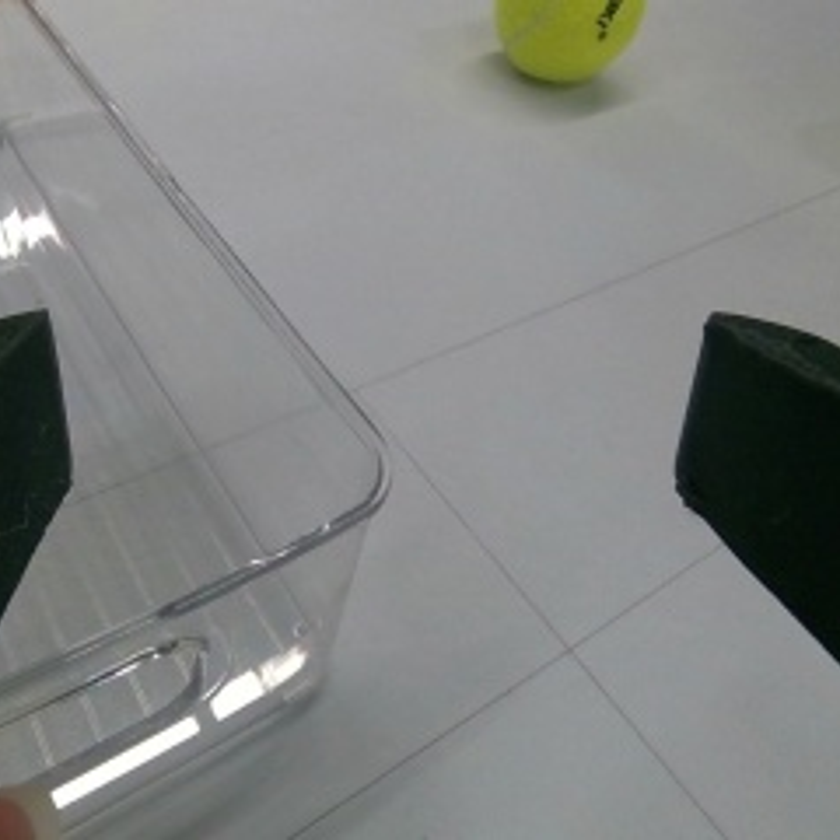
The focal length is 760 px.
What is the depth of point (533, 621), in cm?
17.9
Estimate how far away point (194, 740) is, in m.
0.15
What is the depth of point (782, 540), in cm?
8.3
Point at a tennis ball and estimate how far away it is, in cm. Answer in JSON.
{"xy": [565, 43], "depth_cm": 33.1}
